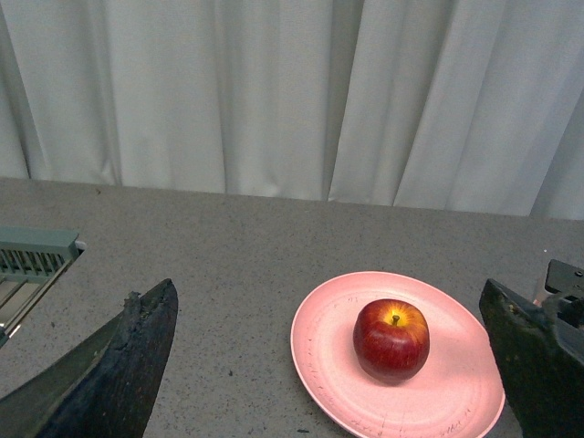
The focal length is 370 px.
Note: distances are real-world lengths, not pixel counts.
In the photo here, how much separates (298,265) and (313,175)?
0.679ft

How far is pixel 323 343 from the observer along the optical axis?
16.57 inches

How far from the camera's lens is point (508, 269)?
0.569 m

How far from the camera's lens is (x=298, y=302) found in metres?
0.482

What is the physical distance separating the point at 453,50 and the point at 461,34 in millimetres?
23

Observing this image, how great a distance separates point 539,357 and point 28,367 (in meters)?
0.467

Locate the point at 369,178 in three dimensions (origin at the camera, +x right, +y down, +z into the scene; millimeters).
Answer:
(147, -87, 688)

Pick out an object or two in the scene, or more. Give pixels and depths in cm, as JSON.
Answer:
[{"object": "plate", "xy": [328, 366], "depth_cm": 39.6}, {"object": "apple", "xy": [391, 340], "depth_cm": 34.9}]

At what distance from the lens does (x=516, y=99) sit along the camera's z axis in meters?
0.589

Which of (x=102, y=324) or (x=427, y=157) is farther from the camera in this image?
(x=427, y=157)

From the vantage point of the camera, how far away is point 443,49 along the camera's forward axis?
540 mm

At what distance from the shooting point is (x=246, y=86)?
1.990 feet

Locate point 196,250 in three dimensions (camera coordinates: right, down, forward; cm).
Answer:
(-14.7, 4.0, 56.6)

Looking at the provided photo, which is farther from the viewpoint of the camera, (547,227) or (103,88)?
(547,227)

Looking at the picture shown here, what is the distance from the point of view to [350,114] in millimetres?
602

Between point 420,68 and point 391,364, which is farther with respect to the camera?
point 420,68

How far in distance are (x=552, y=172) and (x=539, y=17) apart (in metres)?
0.278

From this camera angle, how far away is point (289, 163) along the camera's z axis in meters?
0.676
